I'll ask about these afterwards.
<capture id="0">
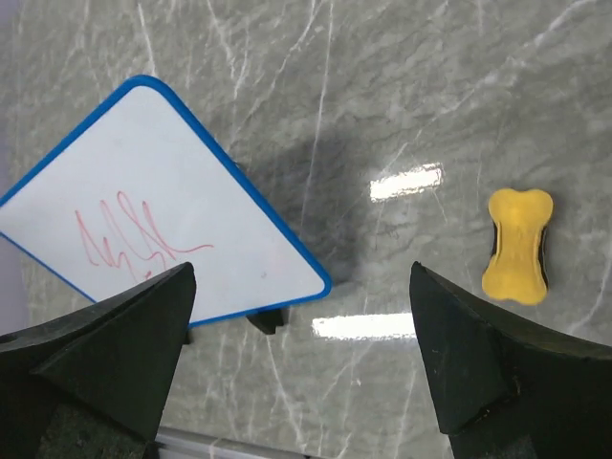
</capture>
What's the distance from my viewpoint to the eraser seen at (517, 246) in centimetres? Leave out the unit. 23.9
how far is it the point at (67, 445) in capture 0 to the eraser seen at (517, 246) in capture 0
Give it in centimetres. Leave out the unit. 24.6
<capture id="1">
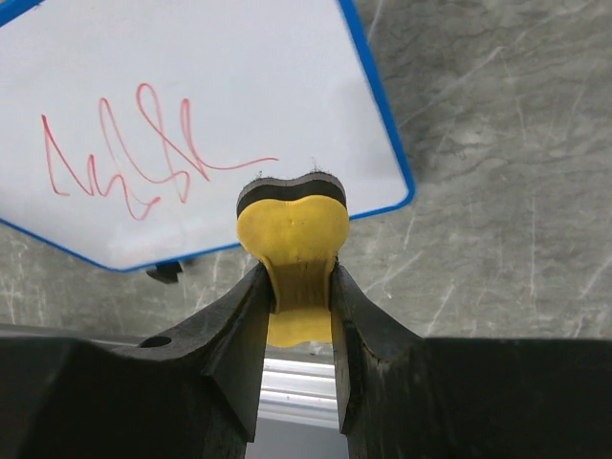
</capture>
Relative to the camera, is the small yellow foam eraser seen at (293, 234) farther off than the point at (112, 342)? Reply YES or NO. NO
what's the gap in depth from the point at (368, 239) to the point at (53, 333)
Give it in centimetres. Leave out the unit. 16.3
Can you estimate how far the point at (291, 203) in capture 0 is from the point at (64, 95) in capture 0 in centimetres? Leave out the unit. 46.6
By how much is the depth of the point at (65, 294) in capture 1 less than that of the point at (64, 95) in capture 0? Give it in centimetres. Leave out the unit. 12.6
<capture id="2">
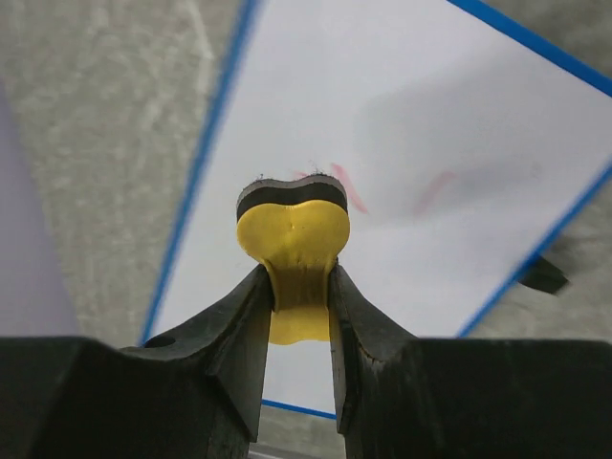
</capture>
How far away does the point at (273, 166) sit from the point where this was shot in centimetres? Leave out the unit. 20.3
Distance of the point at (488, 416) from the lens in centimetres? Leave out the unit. 3.0
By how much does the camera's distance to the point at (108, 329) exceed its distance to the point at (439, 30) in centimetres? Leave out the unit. 42.1
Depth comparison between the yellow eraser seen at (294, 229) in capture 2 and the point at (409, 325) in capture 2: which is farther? point at (409, 325) in capture 2
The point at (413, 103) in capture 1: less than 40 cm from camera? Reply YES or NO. YES
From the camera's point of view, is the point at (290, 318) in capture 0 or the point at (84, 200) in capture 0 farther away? point at (290, 318) in capture 0
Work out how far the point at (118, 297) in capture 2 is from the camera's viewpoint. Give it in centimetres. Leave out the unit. 56.4
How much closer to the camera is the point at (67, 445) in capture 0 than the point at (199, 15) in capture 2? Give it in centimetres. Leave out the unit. 29.3
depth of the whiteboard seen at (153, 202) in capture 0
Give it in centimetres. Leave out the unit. 28.8
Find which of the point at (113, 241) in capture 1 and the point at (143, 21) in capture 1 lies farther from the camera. point at (113, 241) in capture 1
